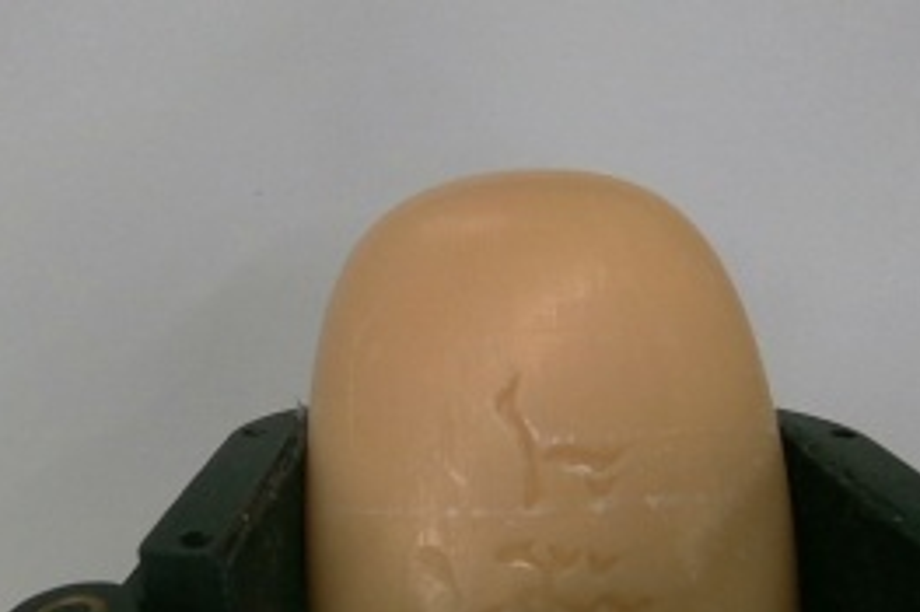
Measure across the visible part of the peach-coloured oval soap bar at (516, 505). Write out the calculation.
True size ≈ 5.2 cm
Edges: (309, 505), (785, 505)
Size in pixels = 785 − 309 = 476 px
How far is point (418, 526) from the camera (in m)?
0.076
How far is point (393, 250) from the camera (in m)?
0.086
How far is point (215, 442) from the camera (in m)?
0.157
